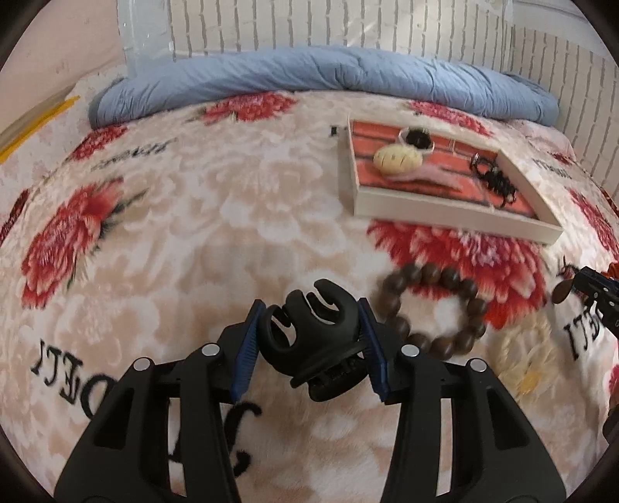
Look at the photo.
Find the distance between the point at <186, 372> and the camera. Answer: ~6.2 cm
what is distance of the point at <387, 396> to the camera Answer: ~6.1 cm
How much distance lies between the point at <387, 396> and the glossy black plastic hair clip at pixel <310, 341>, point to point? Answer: ~3.7 cm
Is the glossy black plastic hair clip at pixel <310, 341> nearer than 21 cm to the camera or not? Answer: yes
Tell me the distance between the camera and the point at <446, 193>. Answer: ~27.3 cm
